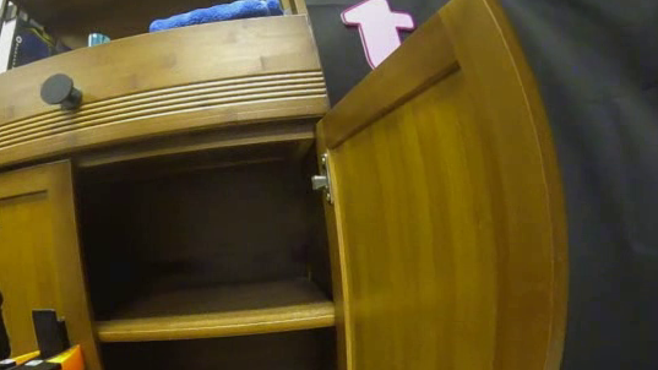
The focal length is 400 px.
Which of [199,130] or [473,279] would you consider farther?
[199,130]

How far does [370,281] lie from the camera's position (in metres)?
0.32

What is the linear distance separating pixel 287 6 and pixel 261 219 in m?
0.49

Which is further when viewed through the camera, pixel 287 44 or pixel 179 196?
pixel 179 196

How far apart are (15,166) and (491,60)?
0.49 m

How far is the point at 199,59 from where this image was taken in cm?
42.2

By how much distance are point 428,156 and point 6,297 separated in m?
0.48

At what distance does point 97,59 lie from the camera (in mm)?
405

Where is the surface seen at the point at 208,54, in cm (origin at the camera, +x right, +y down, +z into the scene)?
(-13.0, -17.8, 42.5)

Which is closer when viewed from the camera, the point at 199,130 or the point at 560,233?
the point at 560,233

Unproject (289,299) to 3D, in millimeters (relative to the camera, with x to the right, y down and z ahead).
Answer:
(-51, 180, 525)

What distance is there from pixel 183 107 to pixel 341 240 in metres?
0.23

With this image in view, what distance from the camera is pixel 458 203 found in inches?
7.40

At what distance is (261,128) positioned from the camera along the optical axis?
422 millimetres

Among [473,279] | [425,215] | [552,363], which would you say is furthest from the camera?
[425,215]

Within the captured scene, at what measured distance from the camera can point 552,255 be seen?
0.416ft

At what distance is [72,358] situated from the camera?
311 mm

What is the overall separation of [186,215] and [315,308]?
0.44 metres

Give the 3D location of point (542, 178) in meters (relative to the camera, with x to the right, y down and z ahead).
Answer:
(0.079, -0.006, 0.130)

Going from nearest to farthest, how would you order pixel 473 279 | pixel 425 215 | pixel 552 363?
pixel 552 363
pixel 473 279
pixel 425 215

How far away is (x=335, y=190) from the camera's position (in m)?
0.39

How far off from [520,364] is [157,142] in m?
0.41

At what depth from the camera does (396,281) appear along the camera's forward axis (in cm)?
26.6
